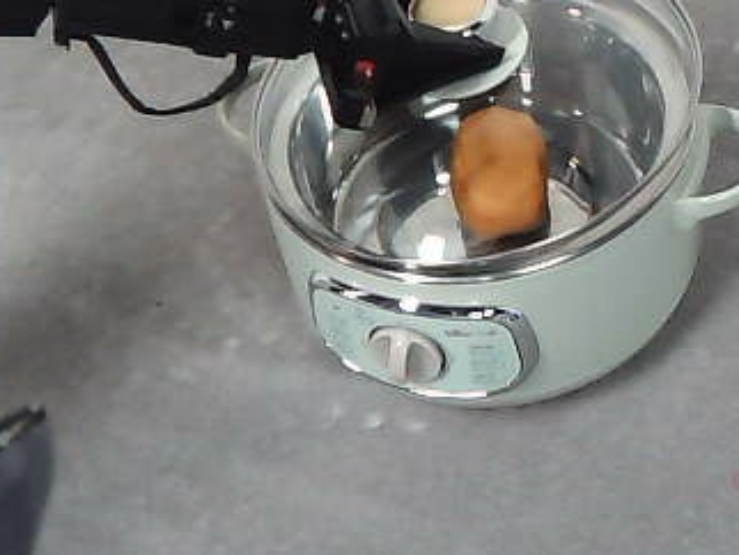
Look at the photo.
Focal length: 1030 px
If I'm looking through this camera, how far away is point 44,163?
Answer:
77.8 centimetres, roughly.
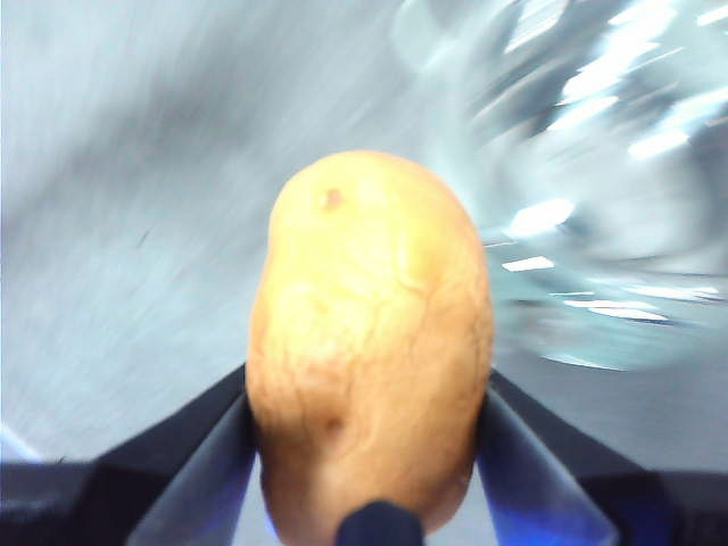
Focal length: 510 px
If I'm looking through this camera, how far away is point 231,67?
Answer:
44.1 centimetres, roughly.
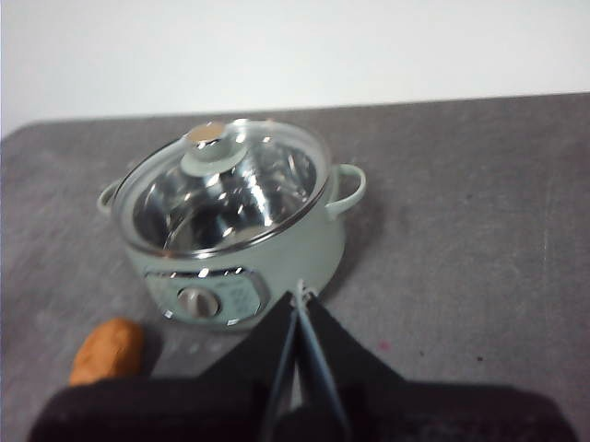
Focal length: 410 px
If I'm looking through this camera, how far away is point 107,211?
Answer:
46.5 centimetres, roughly.
